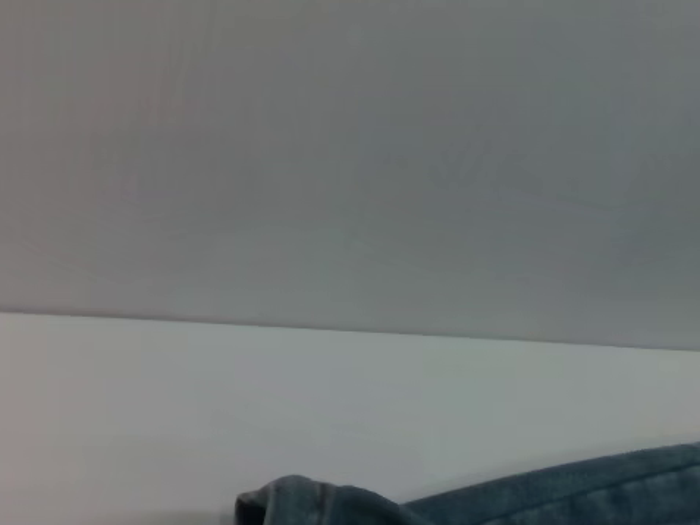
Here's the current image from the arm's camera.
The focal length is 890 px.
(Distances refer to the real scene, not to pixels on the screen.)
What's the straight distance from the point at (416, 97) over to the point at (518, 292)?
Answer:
~0.117 m
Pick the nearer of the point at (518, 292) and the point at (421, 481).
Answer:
the point at (421, 481)
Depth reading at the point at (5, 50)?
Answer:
~0.263 m
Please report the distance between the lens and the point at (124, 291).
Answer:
~0.340 m
